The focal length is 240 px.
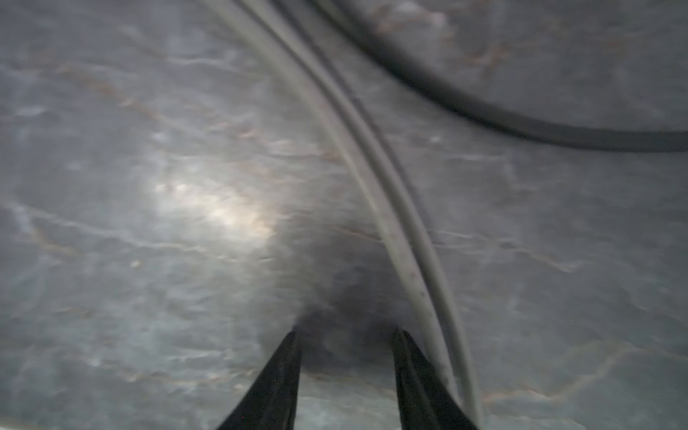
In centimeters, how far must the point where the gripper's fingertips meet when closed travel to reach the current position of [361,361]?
1.3

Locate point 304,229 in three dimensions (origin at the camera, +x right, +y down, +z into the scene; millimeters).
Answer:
(-15, 7, 85)

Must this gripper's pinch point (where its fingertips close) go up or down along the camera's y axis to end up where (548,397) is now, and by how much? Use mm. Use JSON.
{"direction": "down", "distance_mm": 31}

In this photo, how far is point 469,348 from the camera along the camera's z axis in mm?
100

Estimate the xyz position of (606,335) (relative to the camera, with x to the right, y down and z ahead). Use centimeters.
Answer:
(11.0, 5.2, 10.3)

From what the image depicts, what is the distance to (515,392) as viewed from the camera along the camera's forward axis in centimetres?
10.7

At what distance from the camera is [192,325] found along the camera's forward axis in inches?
3.63

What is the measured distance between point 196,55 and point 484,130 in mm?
92

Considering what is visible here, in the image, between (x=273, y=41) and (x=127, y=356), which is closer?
(x=273, y=41)

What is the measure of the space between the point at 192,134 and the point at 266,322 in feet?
0.22

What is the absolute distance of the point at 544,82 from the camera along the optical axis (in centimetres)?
7.7

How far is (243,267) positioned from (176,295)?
0.03m

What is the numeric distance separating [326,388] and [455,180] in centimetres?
9.5

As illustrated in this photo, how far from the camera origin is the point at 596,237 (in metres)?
0.09

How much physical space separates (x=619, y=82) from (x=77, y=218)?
0.18 meters

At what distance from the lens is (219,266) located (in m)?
0.09

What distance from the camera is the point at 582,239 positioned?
0.299ft

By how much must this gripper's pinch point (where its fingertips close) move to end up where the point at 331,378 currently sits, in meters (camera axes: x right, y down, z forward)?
(-0.005, 0.017, 0.007)

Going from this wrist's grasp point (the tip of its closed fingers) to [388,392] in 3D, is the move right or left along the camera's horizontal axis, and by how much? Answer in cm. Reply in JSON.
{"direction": "right", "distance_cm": 1.9}

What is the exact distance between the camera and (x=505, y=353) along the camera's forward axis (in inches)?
4.02

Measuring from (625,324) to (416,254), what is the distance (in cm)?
9.7

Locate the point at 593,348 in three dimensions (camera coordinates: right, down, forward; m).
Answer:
(0.106, 0.058, 0.104)

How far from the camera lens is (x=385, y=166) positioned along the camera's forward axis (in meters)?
0.08

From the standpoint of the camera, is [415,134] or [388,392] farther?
[388,392]
